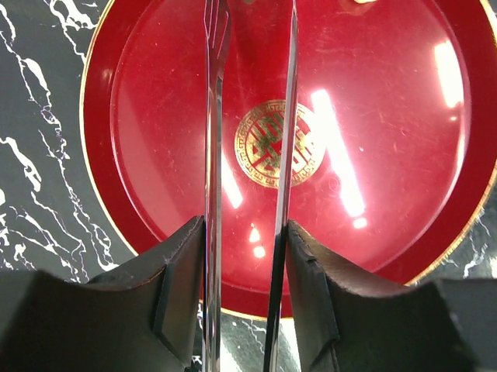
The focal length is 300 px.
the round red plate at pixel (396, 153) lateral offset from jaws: 4 inches right.
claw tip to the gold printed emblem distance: 4 inches.
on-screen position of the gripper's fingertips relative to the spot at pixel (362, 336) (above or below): Above.
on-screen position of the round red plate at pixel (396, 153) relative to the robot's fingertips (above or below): Above.
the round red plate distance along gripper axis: 3 inches.
